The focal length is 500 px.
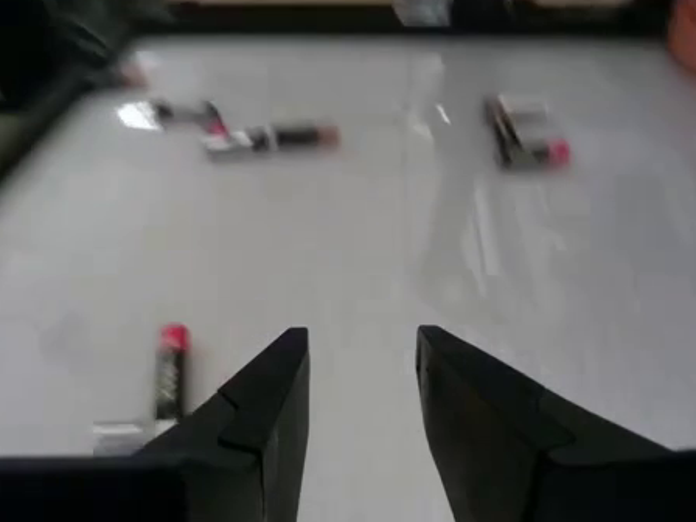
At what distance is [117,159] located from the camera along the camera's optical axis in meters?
0.372

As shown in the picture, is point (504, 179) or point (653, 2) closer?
point (504, 179)

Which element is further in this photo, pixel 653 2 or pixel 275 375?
pixel 653 2

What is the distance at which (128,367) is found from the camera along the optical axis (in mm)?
242

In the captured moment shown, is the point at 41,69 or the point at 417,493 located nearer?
the point at 417,493

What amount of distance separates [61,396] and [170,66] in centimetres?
36.4

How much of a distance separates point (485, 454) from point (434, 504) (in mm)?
140

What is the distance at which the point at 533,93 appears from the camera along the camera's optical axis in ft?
1.435

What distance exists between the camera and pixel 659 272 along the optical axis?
0.288 m

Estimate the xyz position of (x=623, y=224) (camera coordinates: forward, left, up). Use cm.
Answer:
(31.7, -16.9, 2.2)

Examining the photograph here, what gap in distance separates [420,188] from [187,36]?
0.356 meters

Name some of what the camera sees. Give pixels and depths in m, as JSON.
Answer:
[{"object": "battery", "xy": [170, 384], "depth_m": 0.227}]

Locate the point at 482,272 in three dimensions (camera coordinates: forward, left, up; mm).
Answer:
(288, -75, -7)

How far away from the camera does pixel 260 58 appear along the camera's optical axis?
495 mm

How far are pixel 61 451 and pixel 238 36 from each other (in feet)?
1.510

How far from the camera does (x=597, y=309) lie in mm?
269

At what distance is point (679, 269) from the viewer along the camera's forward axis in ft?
0.952

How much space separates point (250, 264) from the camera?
0.960ft
